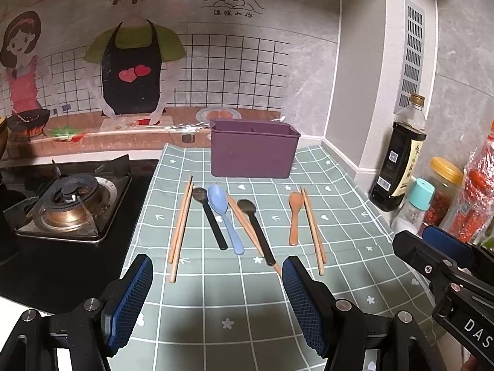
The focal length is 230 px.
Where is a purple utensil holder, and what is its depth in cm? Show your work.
Pixel: (245, 148)
Opposite edges: (211, 147), (296, 149)
Size in the image = √((296 - 211)² + (149 - 147)²) = 85 px
True size ≈ 18.1 cm
Depth = focal length × true size / size in the image = 230 × 18.1 / 85 = 49.0 cm
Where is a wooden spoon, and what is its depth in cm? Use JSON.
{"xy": [295, 199], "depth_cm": 43.1}
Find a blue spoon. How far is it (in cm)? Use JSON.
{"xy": [216, 196], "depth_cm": 41.3}
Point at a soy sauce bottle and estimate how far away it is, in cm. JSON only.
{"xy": [388, 191], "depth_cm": 39.9}
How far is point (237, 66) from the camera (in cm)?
51.0
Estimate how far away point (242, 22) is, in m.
0.444
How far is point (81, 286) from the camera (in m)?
0.248
